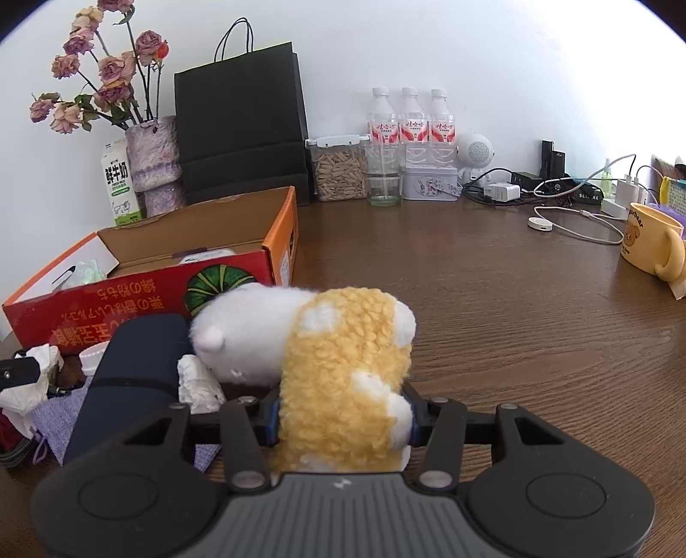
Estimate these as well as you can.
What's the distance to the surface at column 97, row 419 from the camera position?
about 12.9 centimetres

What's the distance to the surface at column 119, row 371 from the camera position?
about 15.5 centimetres

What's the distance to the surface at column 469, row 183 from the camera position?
about 59.9 centimetres

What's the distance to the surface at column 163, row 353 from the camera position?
about 17.2 centimetres

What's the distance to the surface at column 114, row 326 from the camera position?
about 21.3 centimetres

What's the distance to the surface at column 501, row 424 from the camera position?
about 7.8 centimetres

